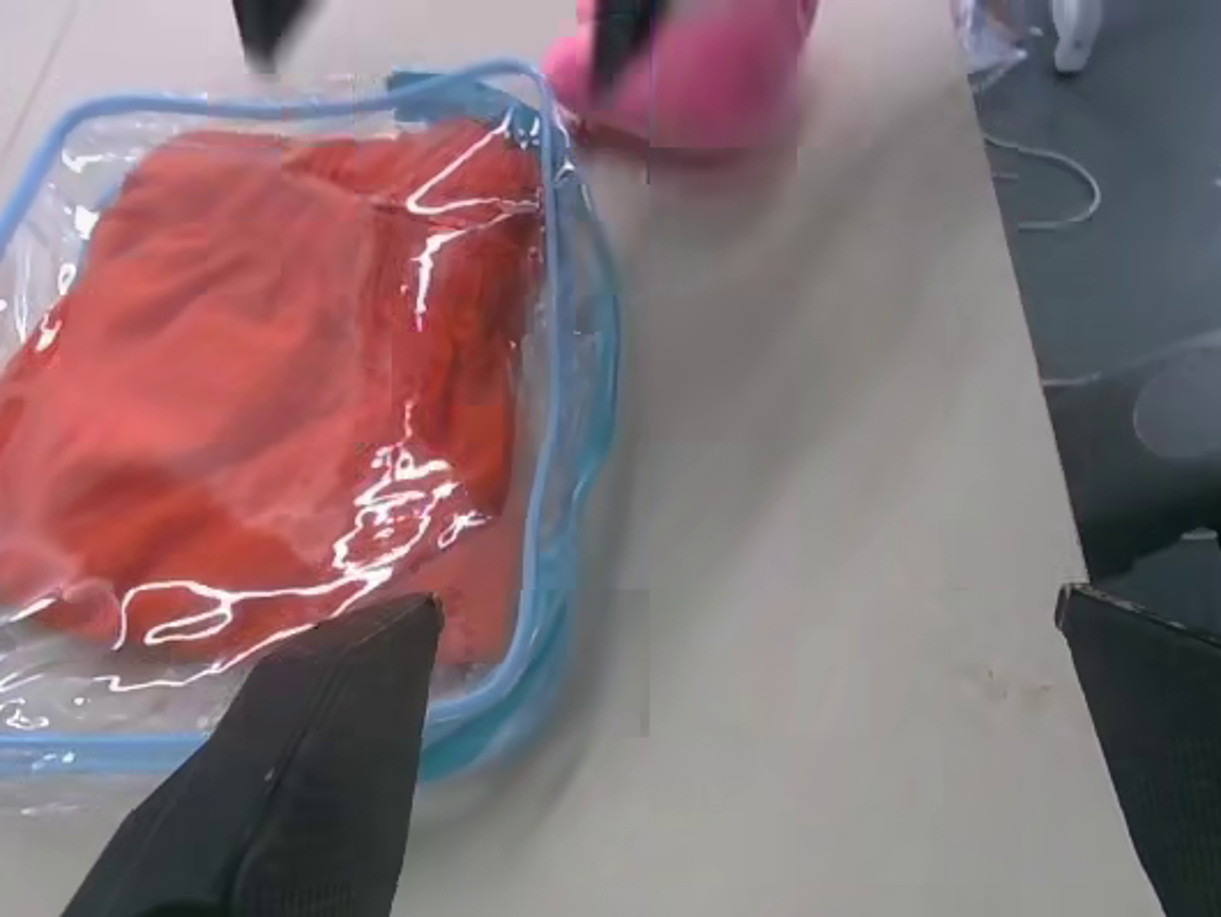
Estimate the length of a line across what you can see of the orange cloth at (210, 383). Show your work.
Actual size ≈ 14.8 cm
Edge pixels: (3, 371), (516, 402)
Apparent size = √((516 - 3)² + (402 - 371)²) = 514 px
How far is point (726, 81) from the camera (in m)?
0.300
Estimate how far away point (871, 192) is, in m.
0.329
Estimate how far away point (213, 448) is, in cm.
23.5
